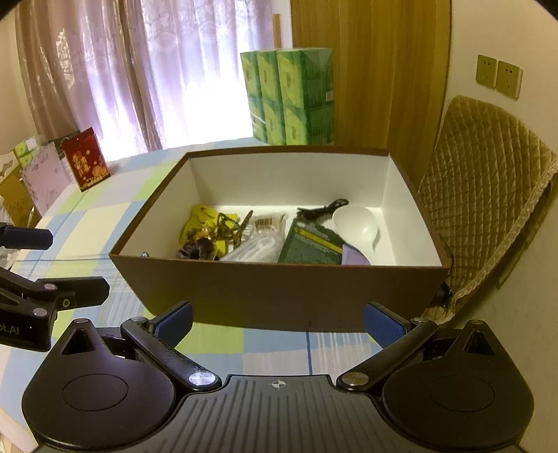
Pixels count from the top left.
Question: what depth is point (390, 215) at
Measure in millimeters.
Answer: 389 millimeters.

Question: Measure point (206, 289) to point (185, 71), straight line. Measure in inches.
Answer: Roughly 59.6 inches.

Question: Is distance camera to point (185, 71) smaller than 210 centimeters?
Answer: Yes.

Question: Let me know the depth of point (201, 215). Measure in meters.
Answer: About 0.437 meters from the camera.

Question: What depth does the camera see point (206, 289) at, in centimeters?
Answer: That's 24.7 centimeters.

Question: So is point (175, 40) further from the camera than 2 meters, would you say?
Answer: No.

